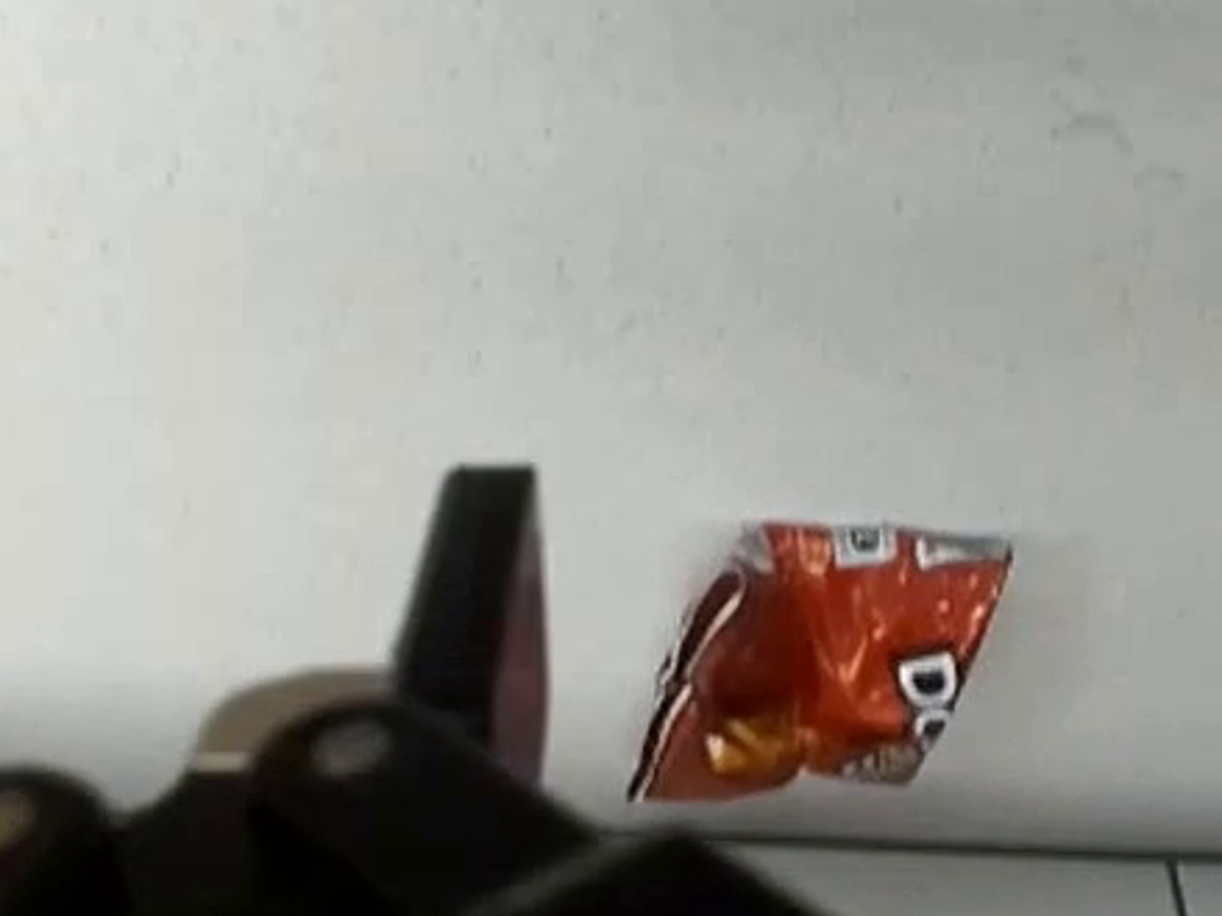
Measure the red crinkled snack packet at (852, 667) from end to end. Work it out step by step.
True size ≈ 10.8 cm
Edge pixels: (666, 659), (967, 672)
Size in the image = sqrt((967 - 666)^2 + (672 - 659)^2) = 301 px
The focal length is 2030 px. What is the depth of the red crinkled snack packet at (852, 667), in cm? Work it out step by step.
Depth = focal length * true size / size in the image = 2030 * 10.8 / 301 = 72.8 cm
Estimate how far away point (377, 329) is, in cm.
70.8
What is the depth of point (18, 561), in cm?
76.8
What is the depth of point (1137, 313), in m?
0.699
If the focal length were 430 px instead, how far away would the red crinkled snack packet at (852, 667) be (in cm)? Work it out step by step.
Depth = focal length * true size / size in the image = 430 * 10.8 / 301 = 15.4 cm
